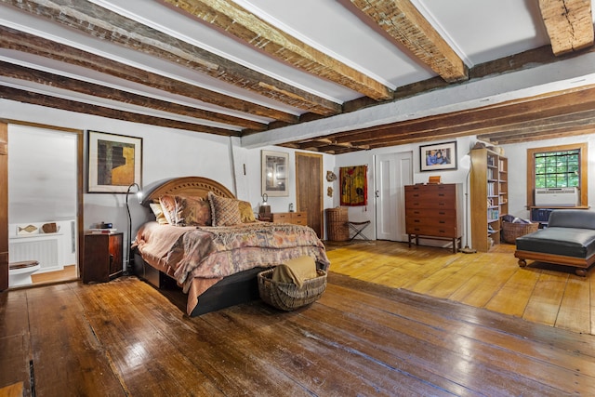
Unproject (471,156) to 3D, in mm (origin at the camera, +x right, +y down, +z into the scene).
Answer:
(3350, -804, 5465)

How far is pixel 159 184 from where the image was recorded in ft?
14.8

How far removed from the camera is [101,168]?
3959 millimetres

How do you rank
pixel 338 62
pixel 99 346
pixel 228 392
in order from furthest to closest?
pixel 338 62 → pixel 99 346 → pixel 228 392

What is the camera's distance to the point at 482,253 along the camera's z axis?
514 centimetres

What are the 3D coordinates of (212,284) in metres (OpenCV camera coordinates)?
(-0.80, 0.81, 2.66)

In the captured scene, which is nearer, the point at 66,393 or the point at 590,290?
the point at 66,393

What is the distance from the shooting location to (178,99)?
11.5ft

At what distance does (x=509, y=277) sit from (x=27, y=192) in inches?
270

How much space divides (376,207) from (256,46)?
5366mm

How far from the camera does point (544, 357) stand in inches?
74.4

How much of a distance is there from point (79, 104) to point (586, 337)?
5598 mm

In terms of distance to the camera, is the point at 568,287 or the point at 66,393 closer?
the point at 66,393

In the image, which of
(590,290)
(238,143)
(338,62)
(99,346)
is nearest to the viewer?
(99,346)

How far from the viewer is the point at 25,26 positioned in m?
2.00

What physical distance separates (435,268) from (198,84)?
397 centimetres

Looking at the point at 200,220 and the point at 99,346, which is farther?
the point at 200,220

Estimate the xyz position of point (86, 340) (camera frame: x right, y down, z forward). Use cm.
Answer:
(-160, 108, 215)

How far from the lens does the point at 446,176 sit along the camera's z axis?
5.72 m

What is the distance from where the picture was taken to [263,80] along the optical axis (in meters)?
2.78

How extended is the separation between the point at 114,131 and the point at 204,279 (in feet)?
9.35

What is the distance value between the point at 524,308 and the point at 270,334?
2408 mm

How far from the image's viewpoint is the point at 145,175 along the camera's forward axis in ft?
14.4
